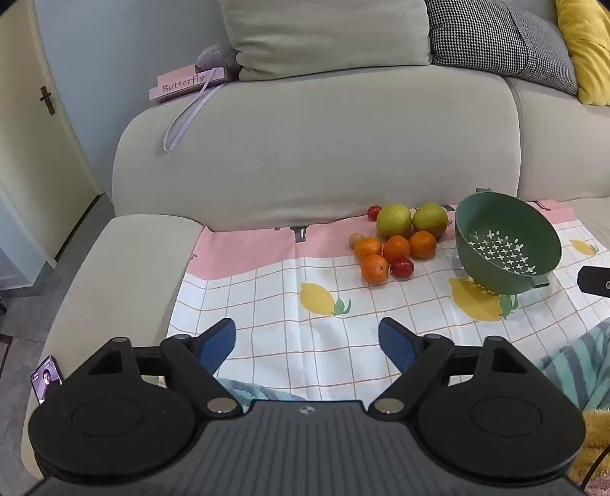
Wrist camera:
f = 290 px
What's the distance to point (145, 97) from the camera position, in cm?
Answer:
Depth: 58.6 centimeters.
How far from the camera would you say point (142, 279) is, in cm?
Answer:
It's 45.7 centimeters away.
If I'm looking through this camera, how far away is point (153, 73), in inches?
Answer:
Somewhere near 21.5 inches.
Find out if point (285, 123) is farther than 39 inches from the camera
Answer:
no
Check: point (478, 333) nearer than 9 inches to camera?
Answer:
no
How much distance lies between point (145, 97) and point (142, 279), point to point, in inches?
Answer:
Roughly 19.9 inches in a straight line.
